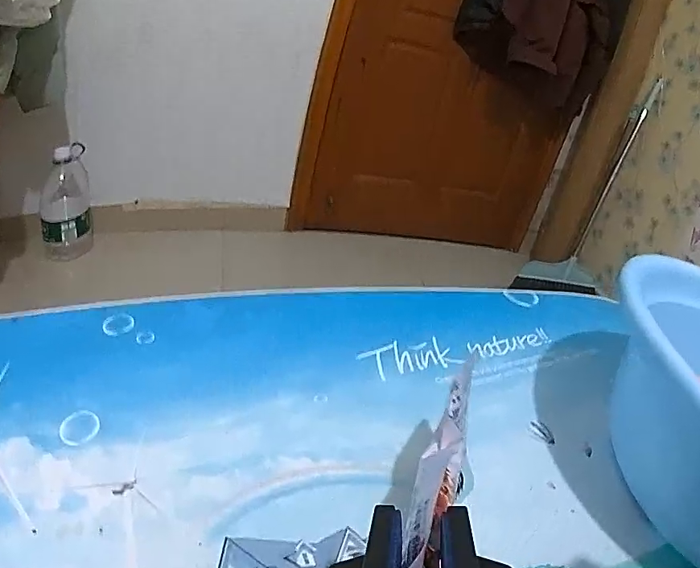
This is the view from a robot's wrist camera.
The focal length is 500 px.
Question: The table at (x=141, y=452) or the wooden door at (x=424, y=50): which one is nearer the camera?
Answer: the table

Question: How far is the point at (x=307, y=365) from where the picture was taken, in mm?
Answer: 268 mm

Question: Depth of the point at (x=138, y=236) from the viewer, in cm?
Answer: 144 cm

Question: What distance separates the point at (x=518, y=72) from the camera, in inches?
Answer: 53 in

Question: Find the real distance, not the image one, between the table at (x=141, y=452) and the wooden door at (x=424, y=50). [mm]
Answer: 1449 mm

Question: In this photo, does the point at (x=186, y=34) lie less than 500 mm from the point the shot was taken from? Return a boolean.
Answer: false

